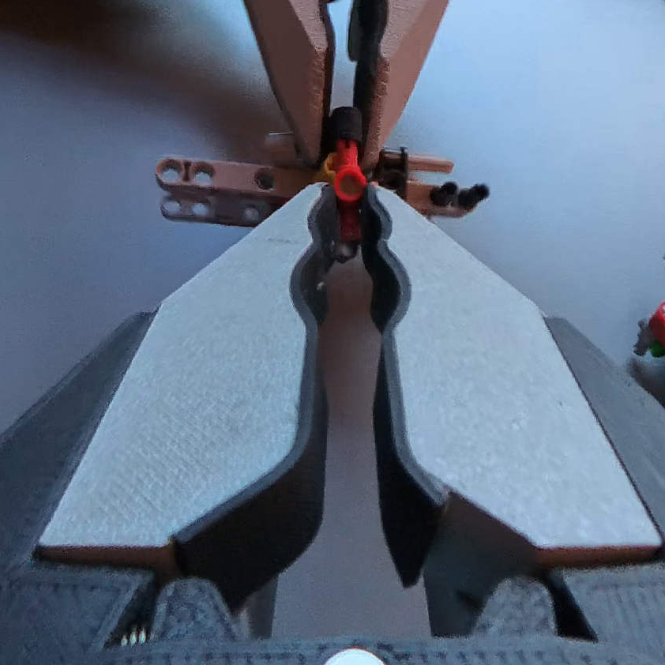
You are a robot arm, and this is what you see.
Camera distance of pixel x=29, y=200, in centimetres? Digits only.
24.6
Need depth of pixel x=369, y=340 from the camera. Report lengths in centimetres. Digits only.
21.1
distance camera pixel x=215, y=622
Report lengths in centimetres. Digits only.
6.1
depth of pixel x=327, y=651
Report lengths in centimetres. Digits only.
5.6
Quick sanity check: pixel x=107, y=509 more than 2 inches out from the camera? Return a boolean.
True
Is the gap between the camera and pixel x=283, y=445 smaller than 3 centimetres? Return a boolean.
False
